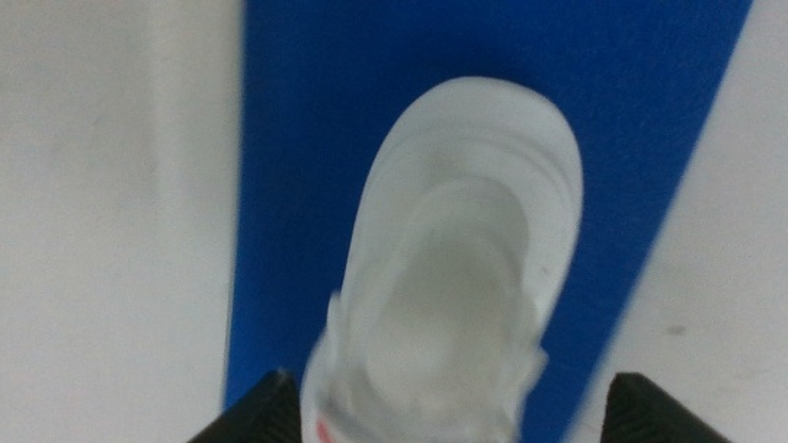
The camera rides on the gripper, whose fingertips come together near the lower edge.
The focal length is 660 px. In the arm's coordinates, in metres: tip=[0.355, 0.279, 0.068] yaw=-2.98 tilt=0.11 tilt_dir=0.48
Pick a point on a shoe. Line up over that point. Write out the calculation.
Shoe: pixel (444, 349)
Where the gripper would land: (452, 317)
Offset right in the picture ≈ -0.001 m
Offset up in the picture ≈ -0.009 m
Picture right, in the arm's axes = (cos(yaw), sin(yaw)) = (cos(-2.98), sin(-2.98)) = (-0.987, -0.161)
Picture up, in the arm's axes = (-sin(yaw), cos(yaw)) = (0.161, -0.987)
Move = offset right · picture right + offset up · picture up = -0.001 · (-0.987, -0.161) + (-0.009) · (0.161, -0.987) = (0.000, 0.009) m
Target = tip + move = (0.355, 0.279) + (0.000, 0.009) = (0.355, 0.288) m
Distance to move = √(0.000² + 0.009²) = 0.009 m
Lined up before the move (within 0.02 m)? 0.009 < 0.02, so yes
